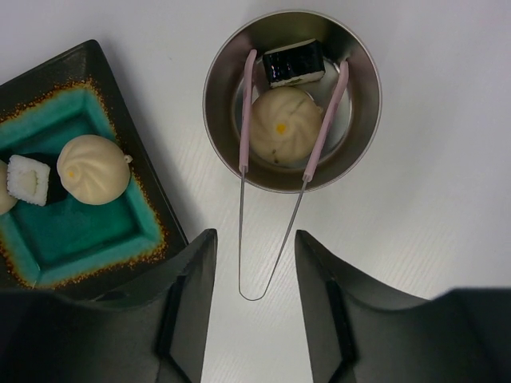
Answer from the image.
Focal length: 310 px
How wide is the dough ball at <286, 121> from the gripper's point of view, in centimeters? A rough figure will do. Just the number.
5
